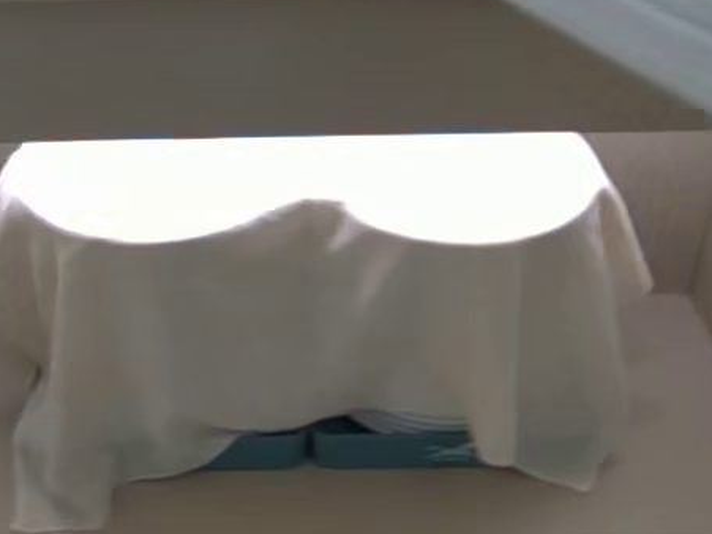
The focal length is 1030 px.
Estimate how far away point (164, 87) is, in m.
0.614
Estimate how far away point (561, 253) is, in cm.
82.4
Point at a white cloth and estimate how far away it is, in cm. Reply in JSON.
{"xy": [243, 282], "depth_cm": 84.3}
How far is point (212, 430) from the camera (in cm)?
92.3
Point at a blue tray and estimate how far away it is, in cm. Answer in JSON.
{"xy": [348, 447], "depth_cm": 95.1}
